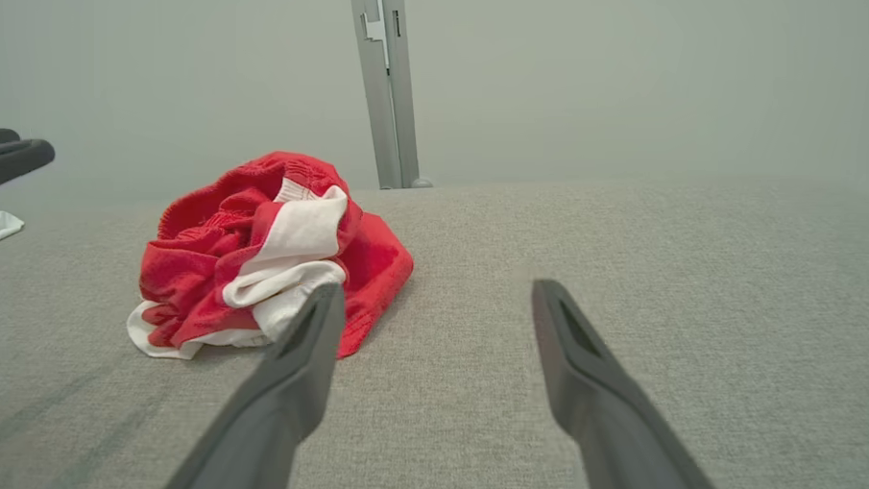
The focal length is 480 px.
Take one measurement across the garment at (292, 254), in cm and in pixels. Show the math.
Actual span ≈ 15.2 cm
Edges: (143, 256), (408, 253)
Apparent span = sqrt((408 - 143)^2 + (256 - 253)^2) = 265 px
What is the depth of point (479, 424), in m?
0.23
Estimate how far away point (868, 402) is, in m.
0.22
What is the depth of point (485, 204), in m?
0.43
